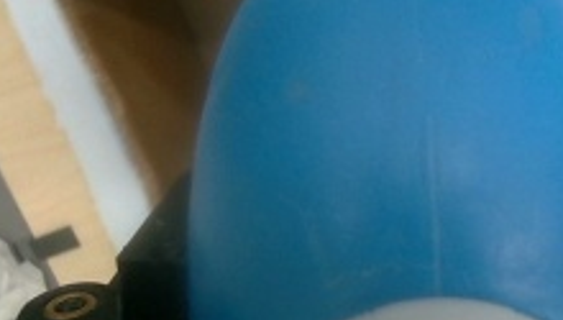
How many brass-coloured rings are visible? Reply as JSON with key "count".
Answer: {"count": 1}
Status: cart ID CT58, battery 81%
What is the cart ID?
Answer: CT58
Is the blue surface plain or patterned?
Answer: Plain, with faint marks
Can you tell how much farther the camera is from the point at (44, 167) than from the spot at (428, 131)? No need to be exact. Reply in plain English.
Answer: Around 42 centimeters deeper.
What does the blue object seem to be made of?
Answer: Smooth plastic
